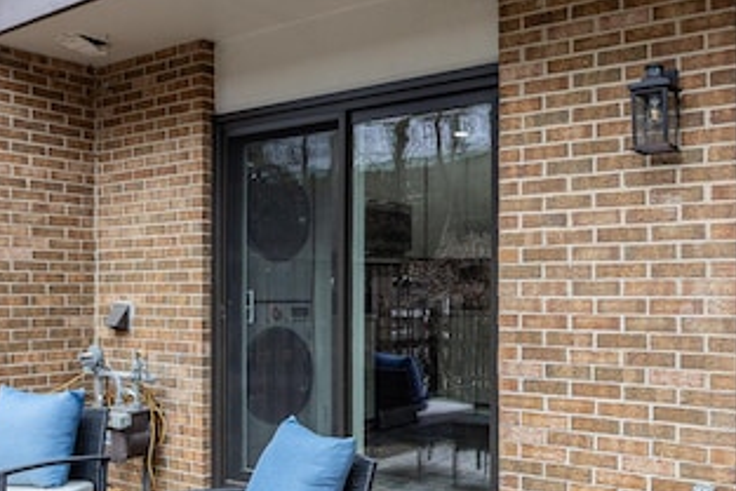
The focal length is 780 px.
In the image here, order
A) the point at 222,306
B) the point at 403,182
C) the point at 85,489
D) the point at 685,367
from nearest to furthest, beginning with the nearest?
the point at 685,367 → the point at 85,489 → the point at 403,182 → the point at 222,306

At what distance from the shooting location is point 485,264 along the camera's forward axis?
3765 millimetres

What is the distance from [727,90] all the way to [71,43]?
3827 mm

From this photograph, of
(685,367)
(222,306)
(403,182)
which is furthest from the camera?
(222,306)

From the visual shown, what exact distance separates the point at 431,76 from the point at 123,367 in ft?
9.22

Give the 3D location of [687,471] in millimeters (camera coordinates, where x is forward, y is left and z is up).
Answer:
(2873, -1244, -879)

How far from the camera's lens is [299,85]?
451 centimetres

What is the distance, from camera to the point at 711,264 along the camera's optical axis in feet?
9.37

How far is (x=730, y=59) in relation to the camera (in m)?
2.87

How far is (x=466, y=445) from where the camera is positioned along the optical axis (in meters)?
3.80

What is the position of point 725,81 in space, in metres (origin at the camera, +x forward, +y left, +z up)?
(2.87, -1.36, 0.63)

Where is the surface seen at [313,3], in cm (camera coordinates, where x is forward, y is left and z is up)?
(427, 27, 127)

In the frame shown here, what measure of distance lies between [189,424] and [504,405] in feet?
7.26

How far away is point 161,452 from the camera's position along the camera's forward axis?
4.99 meters

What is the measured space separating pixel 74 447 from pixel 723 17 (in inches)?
127

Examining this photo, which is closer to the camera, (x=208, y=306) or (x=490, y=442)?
(x=490, y=442)

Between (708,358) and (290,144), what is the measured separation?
8.97ft

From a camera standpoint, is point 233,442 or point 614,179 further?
point 233,442

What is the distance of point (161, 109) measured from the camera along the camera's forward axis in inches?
202

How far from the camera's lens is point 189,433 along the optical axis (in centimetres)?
483

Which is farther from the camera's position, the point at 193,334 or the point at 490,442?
the point at 193,334

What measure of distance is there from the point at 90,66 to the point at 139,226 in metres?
1.15

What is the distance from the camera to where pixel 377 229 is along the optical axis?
4.23 metres
